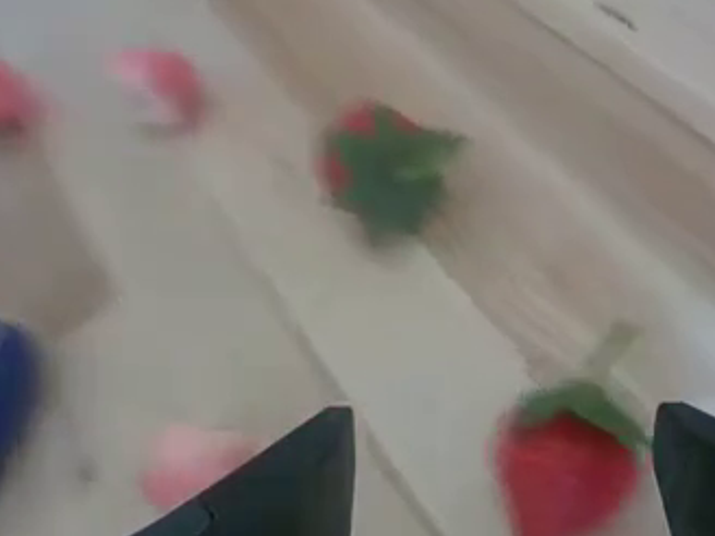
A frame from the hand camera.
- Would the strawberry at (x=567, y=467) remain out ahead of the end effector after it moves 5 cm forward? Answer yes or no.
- no
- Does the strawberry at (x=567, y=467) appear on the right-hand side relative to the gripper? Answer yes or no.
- yes
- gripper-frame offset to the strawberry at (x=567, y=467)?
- right: 1.6 cm, down: 2.8 cm, forward: 3.3 cm
